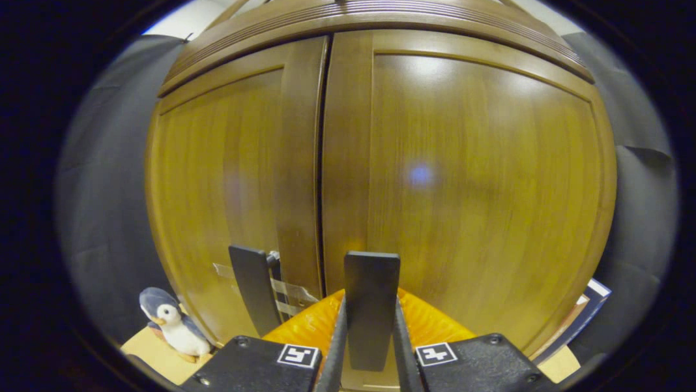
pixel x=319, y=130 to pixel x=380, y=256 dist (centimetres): 9.9
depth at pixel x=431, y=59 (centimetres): 12.7
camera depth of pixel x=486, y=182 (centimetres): 13.4
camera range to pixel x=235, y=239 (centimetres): 18.2
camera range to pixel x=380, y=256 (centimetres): 10.8
